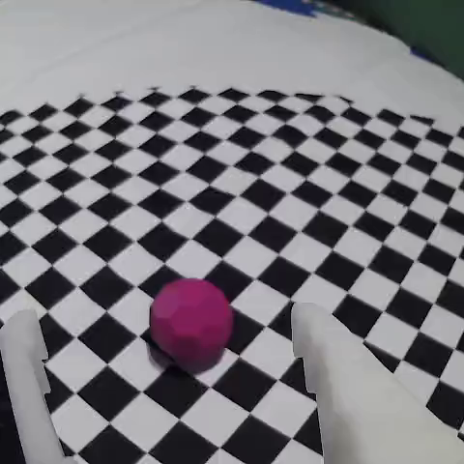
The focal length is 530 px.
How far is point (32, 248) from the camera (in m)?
0.25
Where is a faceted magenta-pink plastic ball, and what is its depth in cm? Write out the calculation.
Location: (190, 309)
Edges: (191, 279), (191, 364)
Apparent size = 364 - 279 = 85 px
True size ≈ 3.4 cm
Distance from the camera = focal length · true size / apparent size = 530 · 3.4 / 85 = 21.2 cm
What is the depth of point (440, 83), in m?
0.42
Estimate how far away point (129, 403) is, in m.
0.20
